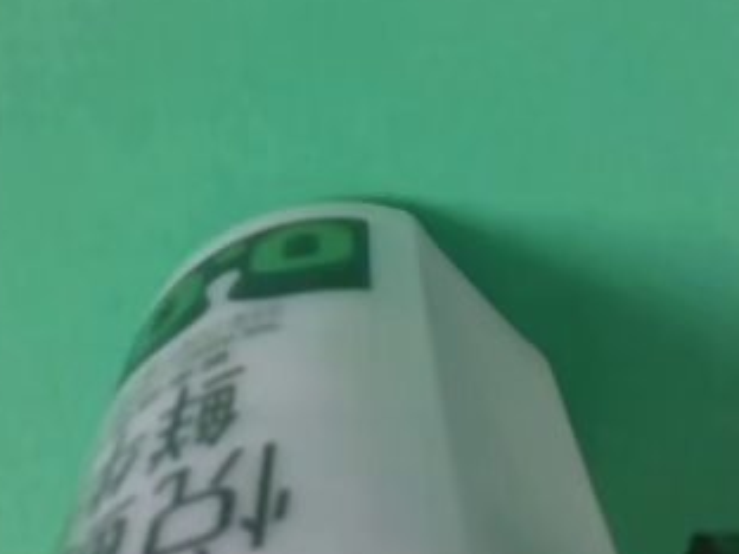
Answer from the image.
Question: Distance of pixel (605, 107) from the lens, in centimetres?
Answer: 19.6

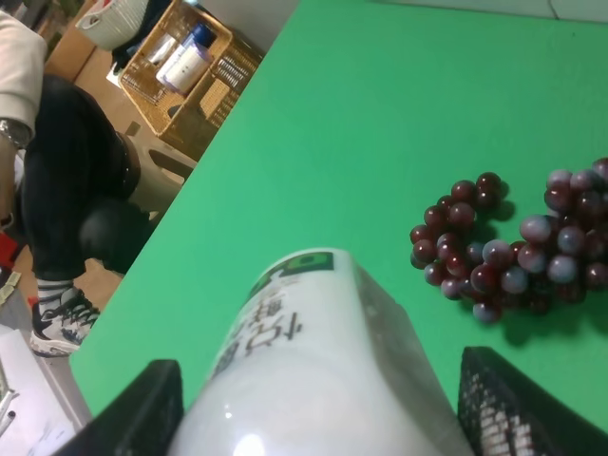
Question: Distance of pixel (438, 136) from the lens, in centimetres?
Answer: 55.1

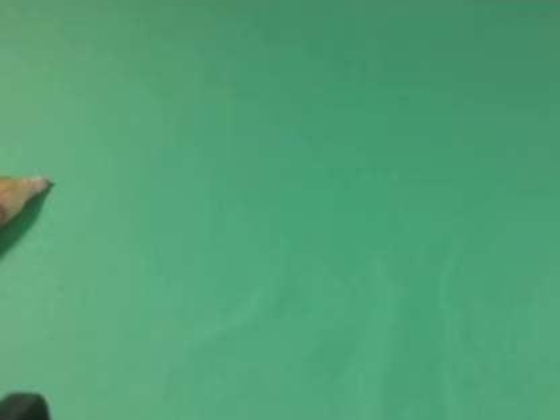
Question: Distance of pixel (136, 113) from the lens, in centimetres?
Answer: 55.8

